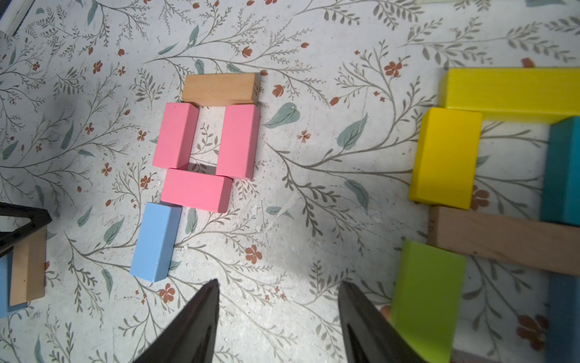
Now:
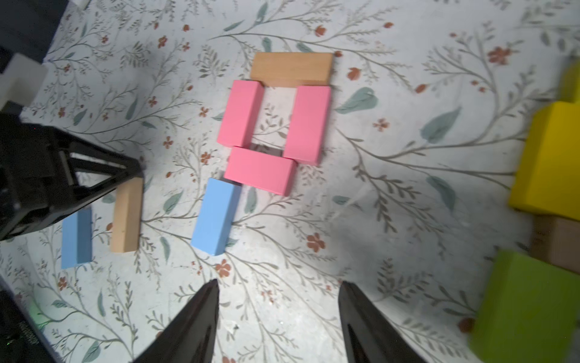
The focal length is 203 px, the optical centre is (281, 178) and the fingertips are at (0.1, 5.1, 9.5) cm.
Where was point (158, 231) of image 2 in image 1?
[100, 263]
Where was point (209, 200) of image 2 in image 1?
[147, 225]
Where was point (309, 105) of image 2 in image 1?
[238, 123]
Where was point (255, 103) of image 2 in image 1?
[188, 124]
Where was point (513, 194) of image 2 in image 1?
[411, 189]
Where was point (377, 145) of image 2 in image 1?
[301, 155]
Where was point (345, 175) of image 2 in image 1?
[276, 186]
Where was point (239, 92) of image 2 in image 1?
[172, 114]
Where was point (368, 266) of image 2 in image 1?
[301, 270]
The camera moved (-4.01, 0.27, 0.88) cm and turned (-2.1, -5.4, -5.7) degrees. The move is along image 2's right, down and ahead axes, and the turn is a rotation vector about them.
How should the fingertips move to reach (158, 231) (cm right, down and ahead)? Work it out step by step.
Same point in image 1: (100, 263)
Lens distortion: small
With the camera's turn undone = (100, 263) rotated by (2.1, 5.4, 5.7) degrees = (127, 233)
Disparity in x = 127 - 158 = -31 px
Pixels from centre = 127 - 281 = -154 px
Depth = (focal length * move right - pixels from centre * move ahead) / disparity = (203 * (-4.01) - (-154) * 0.88) / (-31) = (-814.03 - (-135.52)) / (-31) = -678.51 / (-31) = 21.9 cm
Right of the camera ≈ -13.2 cm
Down from the camera ≈ 5.3 cm
From the fingertips = (right, down, depth) - fingertips = (-13.2, 5.3, 21.9) - (0.1, 5.1, 9.5) = (-13.3, 0.2, 12.4) cm
If I closed now, would that point be between the fingertips? no
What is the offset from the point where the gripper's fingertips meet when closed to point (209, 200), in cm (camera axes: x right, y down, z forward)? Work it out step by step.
Same point in image 1: (147, 225)
Lens distortion: small
With the camera's turn undone = (147, 225) rotated by (2.1, 5.4, 5.7) degrees = (170, 203)
Disparity in x = 170 - 209 = -39 px
Pixels from centre = 170 - 281 = -111 px
Depth = (focal length * move right - pixels from centre * move ahead) / disparity = (203 * (-4.01) - (-111) * 0.88) / (-39) = (-814.03 - (-97.68)) / (-39) = -716.35 / (-39) = 18.4 cm
Right of the camera ≈ -6.5 cm
Down from the camera ≈ 1.8 cm
From the fingertips = (right, down, depth) - fingertips = (-6.5, 1.8, 18.4) - (0.1, 5.1, 9.5) = (-6.6, -3.3, 8.9) cm
If I closed now, would that point be between the fingertips? no
